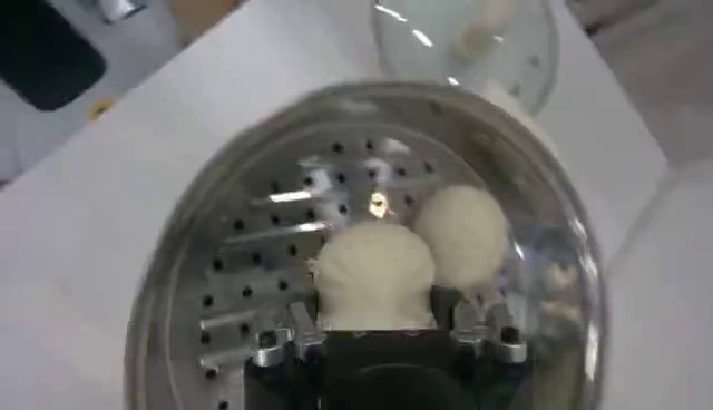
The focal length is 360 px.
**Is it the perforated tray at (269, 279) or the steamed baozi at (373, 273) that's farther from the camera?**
The perforated tray.

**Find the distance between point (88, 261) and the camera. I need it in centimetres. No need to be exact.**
34 cm.

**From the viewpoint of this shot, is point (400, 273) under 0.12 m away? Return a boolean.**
False

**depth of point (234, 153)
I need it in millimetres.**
179 mm.

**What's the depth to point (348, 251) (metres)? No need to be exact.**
0.19 m.

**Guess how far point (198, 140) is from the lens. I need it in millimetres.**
376 mm.

